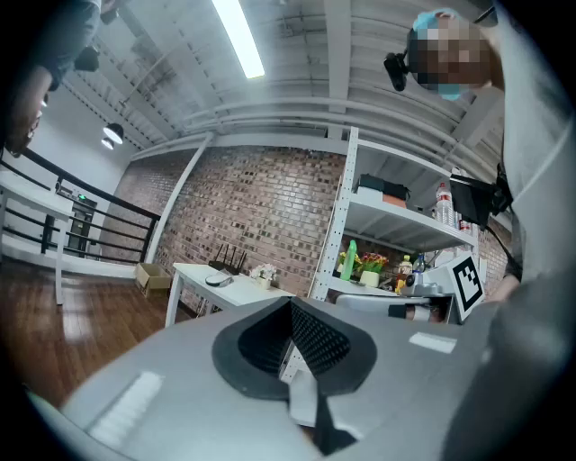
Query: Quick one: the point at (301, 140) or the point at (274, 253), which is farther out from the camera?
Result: the point at (301, 140)
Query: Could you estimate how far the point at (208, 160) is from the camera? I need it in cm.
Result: 190 cm
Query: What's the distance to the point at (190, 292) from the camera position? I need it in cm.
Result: 135 cm
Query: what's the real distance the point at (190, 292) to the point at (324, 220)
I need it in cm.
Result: 176 cm
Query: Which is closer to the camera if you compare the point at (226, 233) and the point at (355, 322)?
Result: the point at (355, 322)
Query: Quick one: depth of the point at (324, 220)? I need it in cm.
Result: 127 cm
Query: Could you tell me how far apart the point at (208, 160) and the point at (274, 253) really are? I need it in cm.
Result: 189 cm
